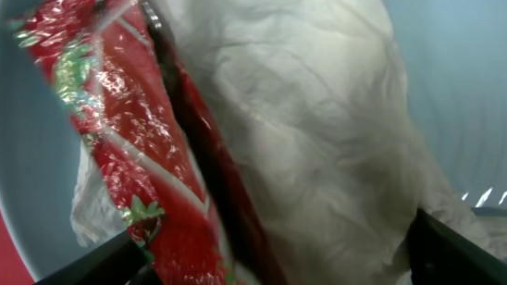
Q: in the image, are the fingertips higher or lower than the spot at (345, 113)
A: Lower.
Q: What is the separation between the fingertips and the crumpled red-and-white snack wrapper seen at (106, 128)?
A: About 5.9 centimeters.
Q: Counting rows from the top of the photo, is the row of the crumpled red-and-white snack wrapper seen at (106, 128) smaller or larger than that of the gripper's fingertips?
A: Smaller.
